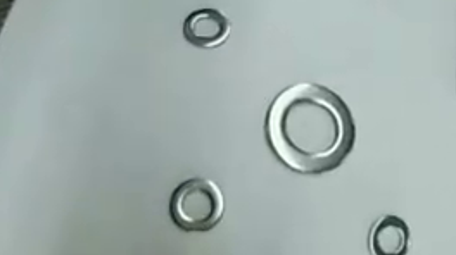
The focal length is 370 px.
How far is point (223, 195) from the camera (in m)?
0.14
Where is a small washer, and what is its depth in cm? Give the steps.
Pixel: (208, 14)
Edge pixels: (183, 28), (228, 28)
Apparent size = 228 - 183 = 45 px
Real size: about 1.9 cm
Depth = focal length * real size / apparent size = 370 * 1.9 / 45 = 15.6 cm
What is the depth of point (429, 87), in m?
0.14
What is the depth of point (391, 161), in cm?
13.8
